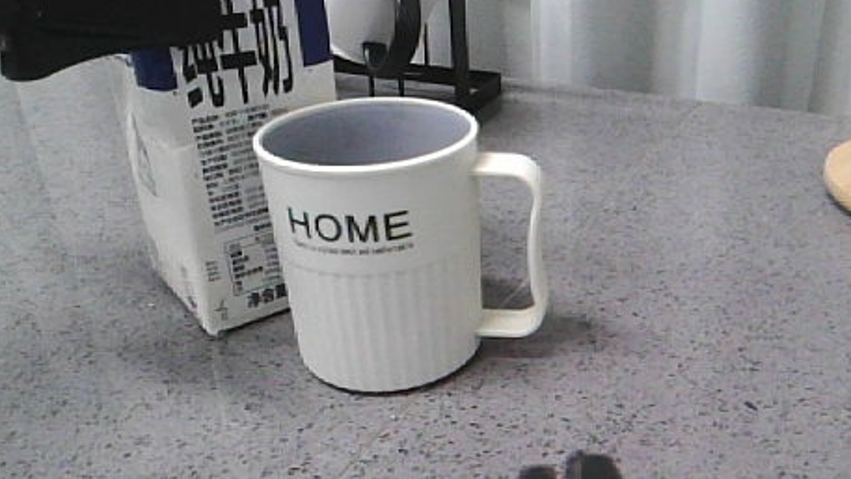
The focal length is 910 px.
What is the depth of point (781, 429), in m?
0.343
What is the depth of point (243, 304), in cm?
39.8
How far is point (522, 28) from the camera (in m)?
0.747
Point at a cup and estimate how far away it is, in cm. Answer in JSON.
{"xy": [380, 252], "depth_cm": 32.8}
